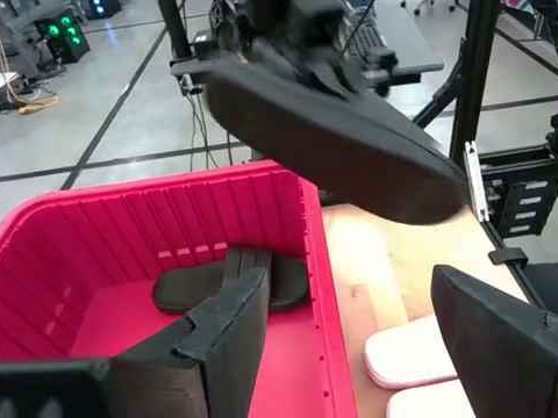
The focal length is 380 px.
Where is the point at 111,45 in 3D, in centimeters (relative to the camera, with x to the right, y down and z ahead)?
(-200.2, -196.4, 472.9)

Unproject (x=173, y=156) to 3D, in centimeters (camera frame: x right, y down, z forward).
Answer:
(-71.7, -36.5, 268.3)

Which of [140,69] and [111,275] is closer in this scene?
[111,275]

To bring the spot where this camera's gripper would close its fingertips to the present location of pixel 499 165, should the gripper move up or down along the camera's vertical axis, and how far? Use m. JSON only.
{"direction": "up", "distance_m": 0.116}

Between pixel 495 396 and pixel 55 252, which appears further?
pixel 55 252

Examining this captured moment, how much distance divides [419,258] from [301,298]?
22.8cm

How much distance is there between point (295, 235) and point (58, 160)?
2.801m

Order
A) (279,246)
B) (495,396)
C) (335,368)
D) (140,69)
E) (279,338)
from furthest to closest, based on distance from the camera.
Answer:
(140,69)
(279,246)
(279,338)
(335,368)
(495,396)

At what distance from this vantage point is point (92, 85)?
386.0 cm

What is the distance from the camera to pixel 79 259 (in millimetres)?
644

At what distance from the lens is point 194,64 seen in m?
1.130

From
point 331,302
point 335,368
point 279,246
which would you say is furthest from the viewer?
point 279,246

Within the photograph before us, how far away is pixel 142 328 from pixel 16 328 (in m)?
0.160

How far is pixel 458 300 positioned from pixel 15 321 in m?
0.608

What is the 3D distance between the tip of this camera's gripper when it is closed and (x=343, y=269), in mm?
560

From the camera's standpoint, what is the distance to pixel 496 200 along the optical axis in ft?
2.635

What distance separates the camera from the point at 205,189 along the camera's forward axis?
22.99 inches

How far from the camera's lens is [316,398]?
0.478 m

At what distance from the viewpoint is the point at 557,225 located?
167.0 centimetres

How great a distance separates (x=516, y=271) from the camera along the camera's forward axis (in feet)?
1.926

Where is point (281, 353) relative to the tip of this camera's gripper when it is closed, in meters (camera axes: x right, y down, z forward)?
(-0.016, 0.186, 0.426)

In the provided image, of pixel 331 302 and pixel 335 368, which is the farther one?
pixel 331 302

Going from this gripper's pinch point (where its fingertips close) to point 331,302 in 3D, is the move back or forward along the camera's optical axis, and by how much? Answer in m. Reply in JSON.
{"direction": "forward", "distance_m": 0.259}

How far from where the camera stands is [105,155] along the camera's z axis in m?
2.835

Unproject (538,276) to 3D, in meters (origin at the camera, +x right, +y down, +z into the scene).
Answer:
(0.559, 0.146, 0.752)

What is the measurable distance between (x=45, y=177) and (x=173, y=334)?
3.089 metres

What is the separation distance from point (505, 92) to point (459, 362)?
10.765 ft
